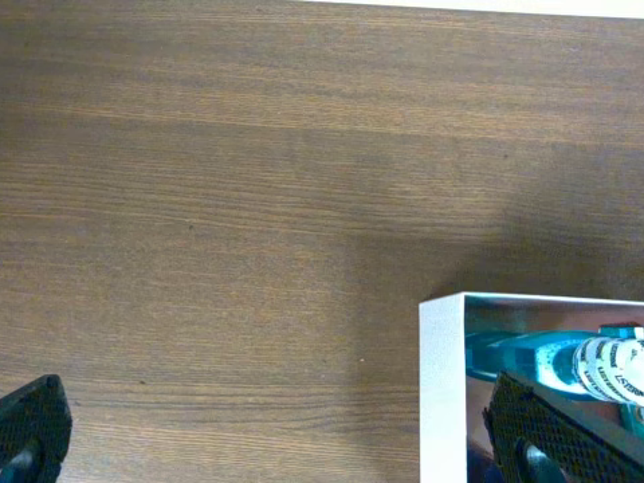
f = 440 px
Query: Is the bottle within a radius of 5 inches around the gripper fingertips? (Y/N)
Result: N.
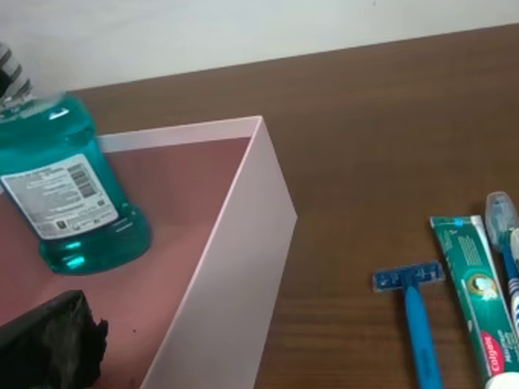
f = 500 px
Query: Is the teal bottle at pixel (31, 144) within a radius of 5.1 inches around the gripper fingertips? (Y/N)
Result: N.
